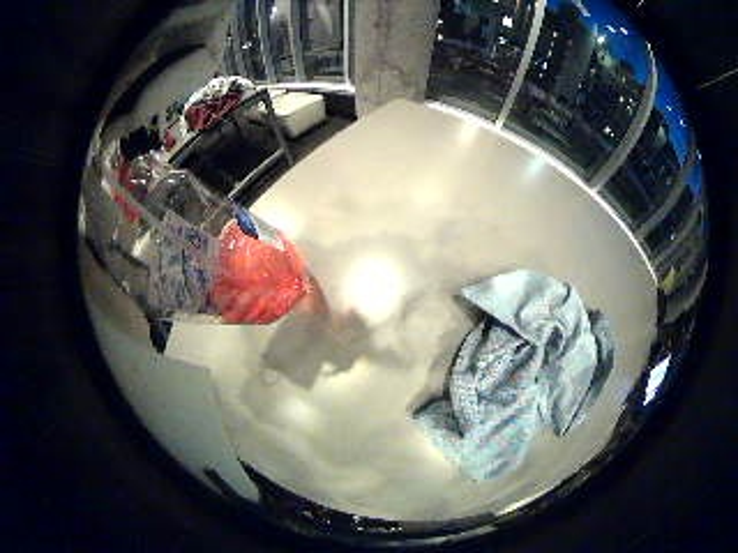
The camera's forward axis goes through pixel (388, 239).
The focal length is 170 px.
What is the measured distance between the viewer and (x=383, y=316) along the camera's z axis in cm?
19.1

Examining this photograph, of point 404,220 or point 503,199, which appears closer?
point 404,220

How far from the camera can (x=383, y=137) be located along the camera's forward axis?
372 millimetres

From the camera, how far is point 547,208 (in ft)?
1.012

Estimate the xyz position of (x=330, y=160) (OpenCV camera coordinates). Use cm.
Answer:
(-12.4, -14.4, 32.0)

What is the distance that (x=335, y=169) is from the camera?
0.307 m

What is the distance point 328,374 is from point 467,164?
42.7 cm

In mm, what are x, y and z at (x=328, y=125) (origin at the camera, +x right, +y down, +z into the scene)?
(-685, -1129, 1595)

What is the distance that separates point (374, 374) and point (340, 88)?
2241mm

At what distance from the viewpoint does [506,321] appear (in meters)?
0.147

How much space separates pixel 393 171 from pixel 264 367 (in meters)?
0.360

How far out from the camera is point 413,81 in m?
1.014

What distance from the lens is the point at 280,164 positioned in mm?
1220

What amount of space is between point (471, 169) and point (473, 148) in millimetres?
91

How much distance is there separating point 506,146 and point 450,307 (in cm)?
47.1

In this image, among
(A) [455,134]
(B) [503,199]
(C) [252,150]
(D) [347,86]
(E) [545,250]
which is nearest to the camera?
(E) [545,250]

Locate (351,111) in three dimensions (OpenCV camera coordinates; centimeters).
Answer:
(-49.8, -144.1, 178.9)

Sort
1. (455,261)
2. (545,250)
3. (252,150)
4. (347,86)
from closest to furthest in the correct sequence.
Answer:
1. (455,261)
2. (545,250)
3. (252,150)
4. (347,86)

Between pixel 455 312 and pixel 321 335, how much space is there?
16.2 cm

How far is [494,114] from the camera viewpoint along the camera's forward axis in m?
1.330

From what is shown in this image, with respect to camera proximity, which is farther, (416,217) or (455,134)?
(455,134)

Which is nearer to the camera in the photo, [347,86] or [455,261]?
[455,261]

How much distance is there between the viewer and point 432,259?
233mm
